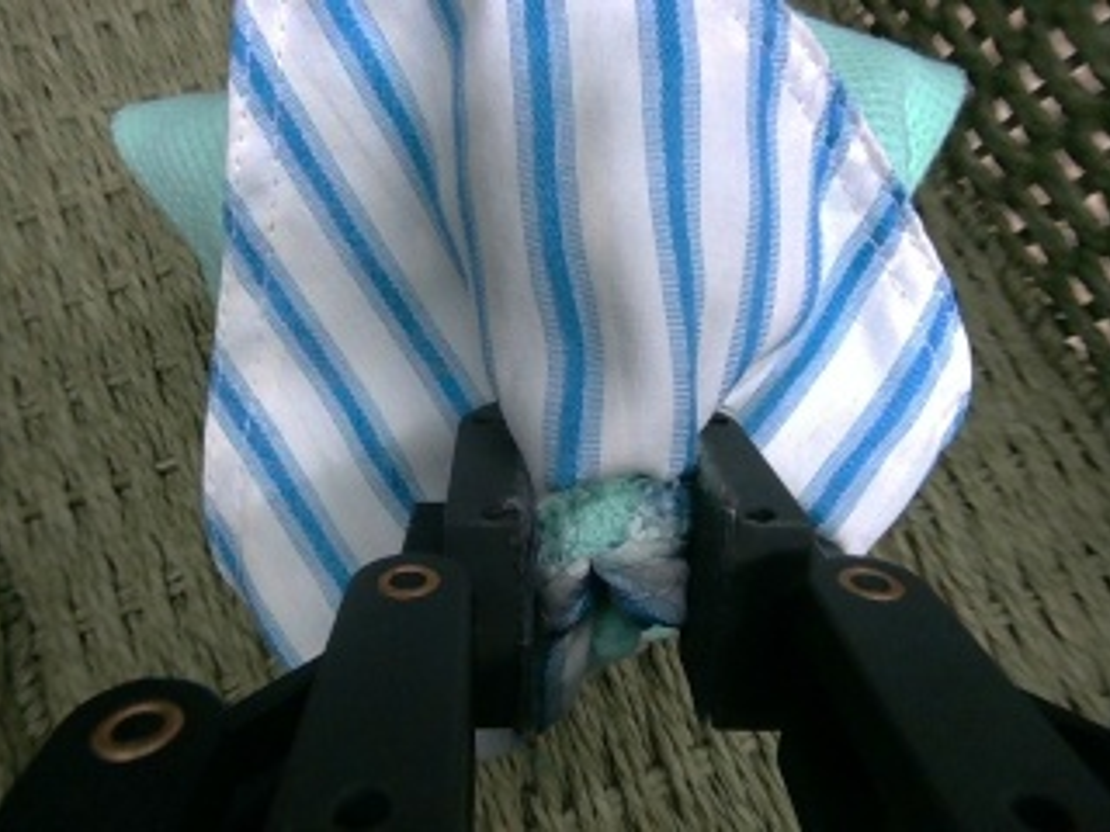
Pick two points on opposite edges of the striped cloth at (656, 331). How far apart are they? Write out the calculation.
Physical span: about 10.0 cm
Edges: (220, 331), (962, 331)
Apparent span = 962 - 220 = 742 px
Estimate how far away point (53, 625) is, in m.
0.164
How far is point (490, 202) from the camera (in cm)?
8.4
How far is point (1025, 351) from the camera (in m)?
0.187
